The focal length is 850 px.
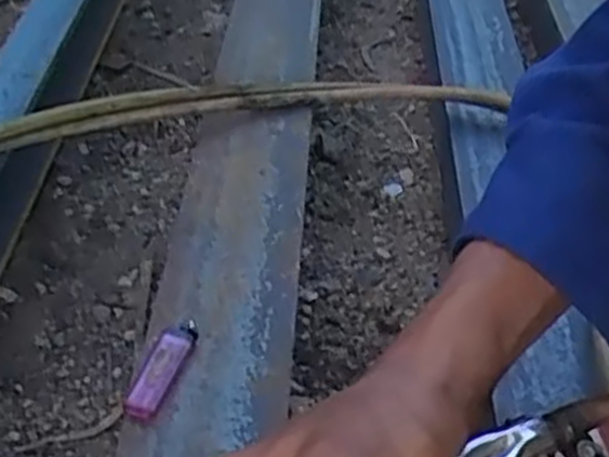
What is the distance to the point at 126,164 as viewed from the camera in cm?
84.5

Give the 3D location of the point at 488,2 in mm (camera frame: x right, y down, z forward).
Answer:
(232, -285, 1068)

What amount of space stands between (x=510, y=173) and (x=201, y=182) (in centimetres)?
37.6

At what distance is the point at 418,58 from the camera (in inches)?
42.10

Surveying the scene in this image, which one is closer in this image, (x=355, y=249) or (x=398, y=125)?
(x=355, y=249)

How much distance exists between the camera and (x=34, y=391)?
0.625m

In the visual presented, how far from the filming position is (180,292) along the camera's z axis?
0.595 meters

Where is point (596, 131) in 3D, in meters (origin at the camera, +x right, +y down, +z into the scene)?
(0.117, -0.039, 0.339)

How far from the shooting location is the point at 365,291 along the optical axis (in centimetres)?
73.8

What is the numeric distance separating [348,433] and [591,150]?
156 millimetres

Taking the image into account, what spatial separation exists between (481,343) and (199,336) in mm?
292

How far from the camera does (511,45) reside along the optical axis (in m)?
0.992

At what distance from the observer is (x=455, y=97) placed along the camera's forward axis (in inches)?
32.83

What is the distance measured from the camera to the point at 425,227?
32.51 inches

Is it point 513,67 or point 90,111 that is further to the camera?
point 513,67

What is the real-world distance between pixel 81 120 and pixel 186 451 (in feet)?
1.008

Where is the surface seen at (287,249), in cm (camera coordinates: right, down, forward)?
(-1.3, 1.6, 63.9)

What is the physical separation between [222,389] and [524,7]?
2.823ft

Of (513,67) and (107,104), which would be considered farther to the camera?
(513,67)

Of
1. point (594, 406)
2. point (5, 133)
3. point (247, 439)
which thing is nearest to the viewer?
point (594, 406)

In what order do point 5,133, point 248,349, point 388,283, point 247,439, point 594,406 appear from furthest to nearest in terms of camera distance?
point 388,283 → point 5,133 → point 248,349 → point 247,439 → point 594,406

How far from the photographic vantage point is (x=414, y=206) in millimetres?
849

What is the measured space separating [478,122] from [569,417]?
54.9 centimetres
